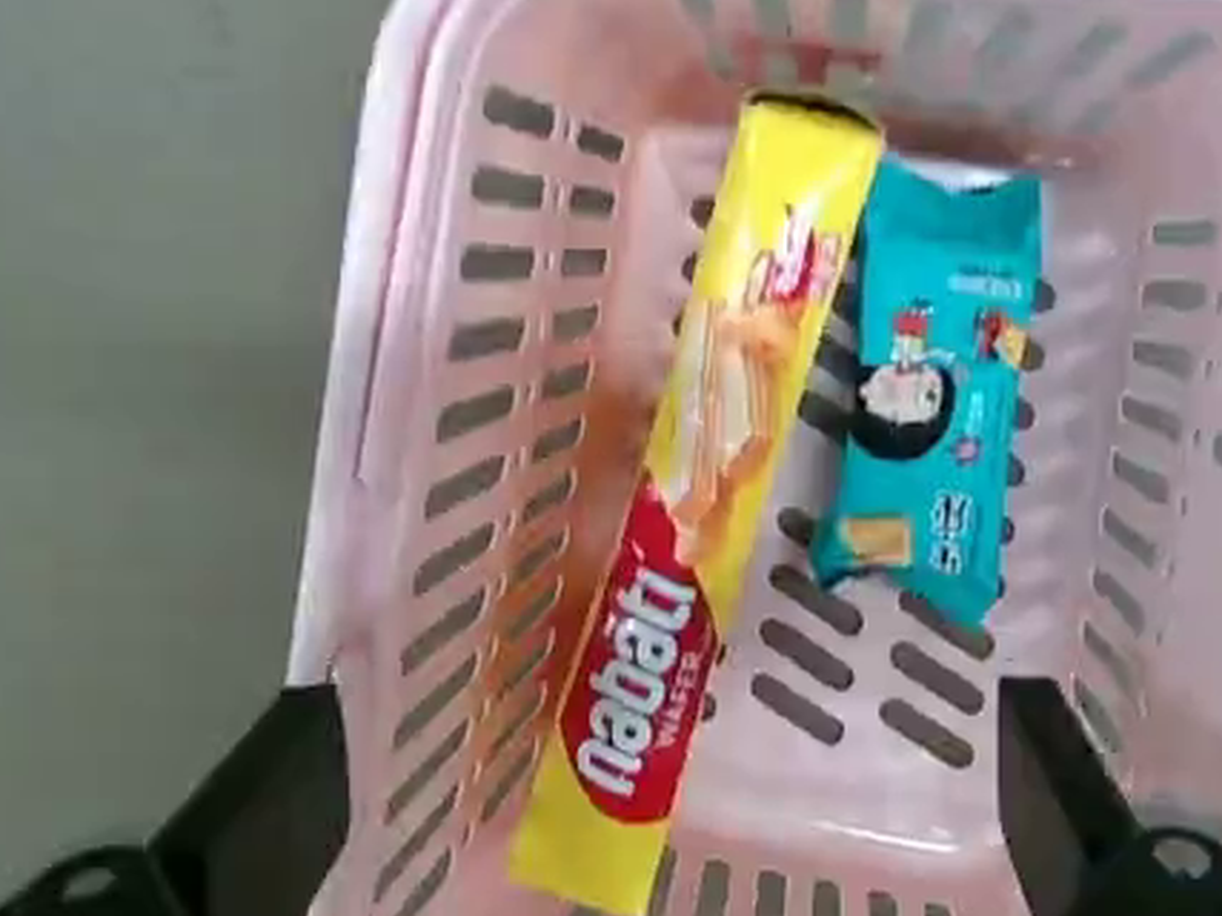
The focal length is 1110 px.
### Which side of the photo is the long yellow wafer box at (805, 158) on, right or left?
right

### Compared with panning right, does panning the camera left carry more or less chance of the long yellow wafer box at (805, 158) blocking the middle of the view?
less

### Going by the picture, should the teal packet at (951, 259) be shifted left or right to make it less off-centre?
left

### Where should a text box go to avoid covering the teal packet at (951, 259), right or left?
left

